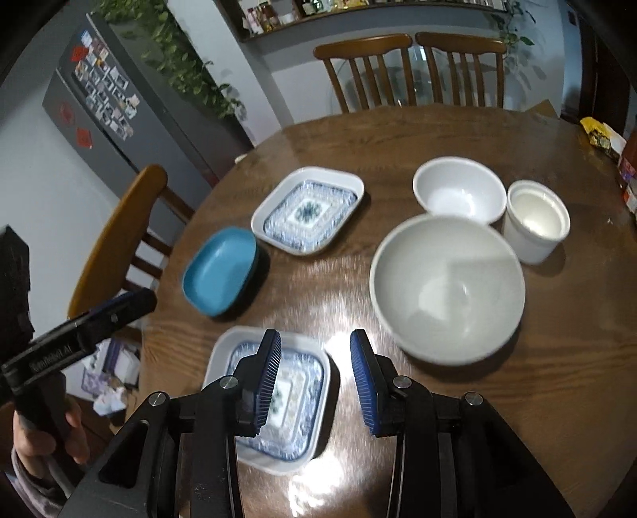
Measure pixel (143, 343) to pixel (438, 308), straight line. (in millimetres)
Just about 450mm.
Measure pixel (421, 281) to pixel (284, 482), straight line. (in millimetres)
Just about 252mm.
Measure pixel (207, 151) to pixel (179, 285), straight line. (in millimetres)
Just about 973mm.
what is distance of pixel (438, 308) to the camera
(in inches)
8.7in, roughly.
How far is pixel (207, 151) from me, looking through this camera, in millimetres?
I'd estimate 1044mm.
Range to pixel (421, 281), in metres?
Maybe 0.233m.
